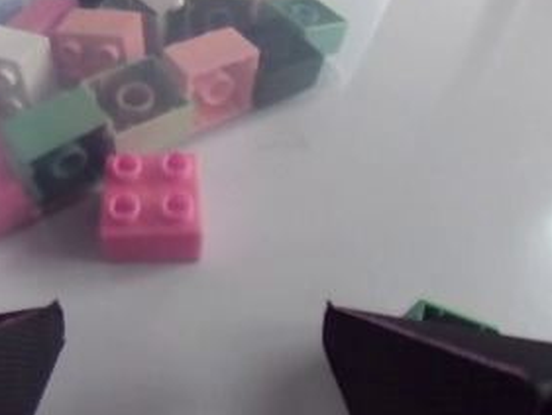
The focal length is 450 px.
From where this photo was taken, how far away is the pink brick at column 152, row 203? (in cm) ~13.2 cm.
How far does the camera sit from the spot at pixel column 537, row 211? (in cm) ~18.9 cm.
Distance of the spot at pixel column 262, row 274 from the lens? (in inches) ~5.8 in.
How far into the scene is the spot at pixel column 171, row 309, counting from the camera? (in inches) ~5.3 in.
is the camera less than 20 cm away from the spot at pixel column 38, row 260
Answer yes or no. Yes.
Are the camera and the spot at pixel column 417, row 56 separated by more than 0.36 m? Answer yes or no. No.
